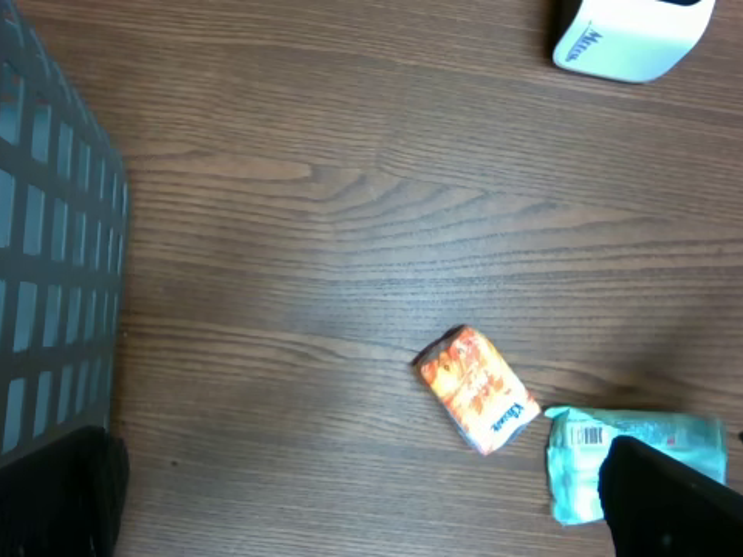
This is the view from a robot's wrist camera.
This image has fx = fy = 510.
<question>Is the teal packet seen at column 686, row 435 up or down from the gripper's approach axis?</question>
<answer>For pointing at the teal packet seen at column 686, row 435, the required vertical shift in the end effector's frame is down.</answer>
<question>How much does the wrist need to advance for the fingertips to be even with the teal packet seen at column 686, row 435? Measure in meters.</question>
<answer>0.192 meters forward.</answer>
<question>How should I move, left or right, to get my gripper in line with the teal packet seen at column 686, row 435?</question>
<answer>I'd say right.</answer>
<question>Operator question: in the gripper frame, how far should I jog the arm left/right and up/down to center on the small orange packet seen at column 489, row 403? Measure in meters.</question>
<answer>It's 0.088 meters right and 0.151 meters down in the gripper's frame.</answer>
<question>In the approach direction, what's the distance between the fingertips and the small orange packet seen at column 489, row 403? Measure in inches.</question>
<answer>7.8 inches.</answer>
